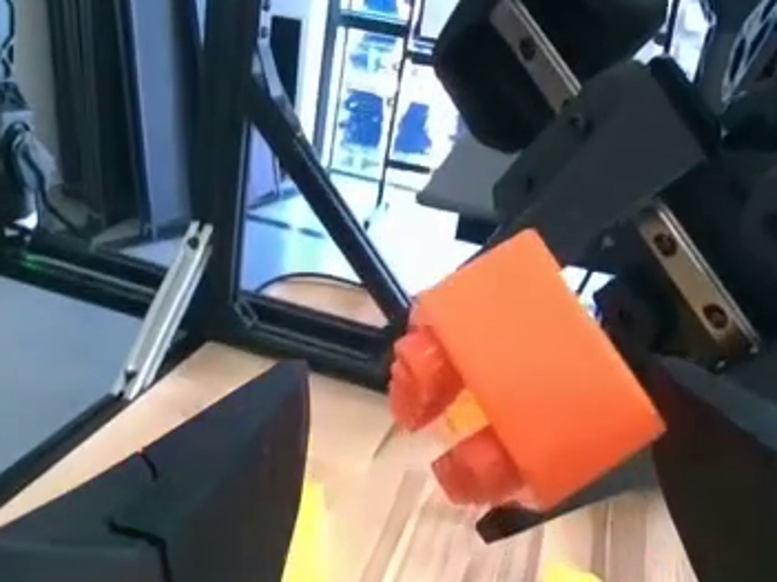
horizontal and vertical TCP correction for the studded red-orange block seen at <503, 341>: 0.1 cm to the right; 1.1 cm up
